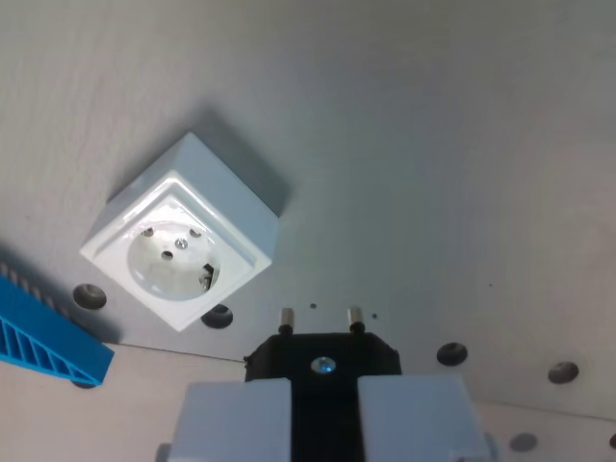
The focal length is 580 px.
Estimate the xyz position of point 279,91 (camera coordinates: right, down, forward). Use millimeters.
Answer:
(-13, -65, 271)

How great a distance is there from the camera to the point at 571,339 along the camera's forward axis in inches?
13.38

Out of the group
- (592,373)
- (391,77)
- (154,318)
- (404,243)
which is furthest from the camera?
(592,373)

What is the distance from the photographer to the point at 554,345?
1.121ft

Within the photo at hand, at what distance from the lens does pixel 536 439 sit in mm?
379

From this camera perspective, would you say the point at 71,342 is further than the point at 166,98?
Yes

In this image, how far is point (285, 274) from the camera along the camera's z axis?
1.043ft

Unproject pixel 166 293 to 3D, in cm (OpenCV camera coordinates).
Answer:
(-6.3, 2.6, 26.9)

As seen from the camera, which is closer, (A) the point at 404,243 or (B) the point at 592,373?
(A) the point at 404,243

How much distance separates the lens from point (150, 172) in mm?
273

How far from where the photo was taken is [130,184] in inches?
11.45

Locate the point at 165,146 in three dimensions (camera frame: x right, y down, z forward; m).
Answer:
(-0.068, -0.042, 0.284)

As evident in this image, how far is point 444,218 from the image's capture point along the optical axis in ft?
0.990

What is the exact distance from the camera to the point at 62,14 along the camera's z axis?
257 millimetres

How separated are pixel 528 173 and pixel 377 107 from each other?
0.268 ft

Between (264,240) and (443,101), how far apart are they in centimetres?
10.3

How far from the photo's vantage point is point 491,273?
31.8cm

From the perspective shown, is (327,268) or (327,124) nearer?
(327,124)

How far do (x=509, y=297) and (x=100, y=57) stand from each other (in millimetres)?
237

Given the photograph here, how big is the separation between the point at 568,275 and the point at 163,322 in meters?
0.220

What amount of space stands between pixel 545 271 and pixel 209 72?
0.198 metres

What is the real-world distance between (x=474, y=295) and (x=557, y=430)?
4.81 inches

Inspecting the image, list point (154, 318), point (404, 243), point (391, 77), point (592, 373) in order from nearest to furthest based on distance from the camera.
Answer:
point (391, 77) → point (404, 243) → point (154, 318) → point (592, 373)
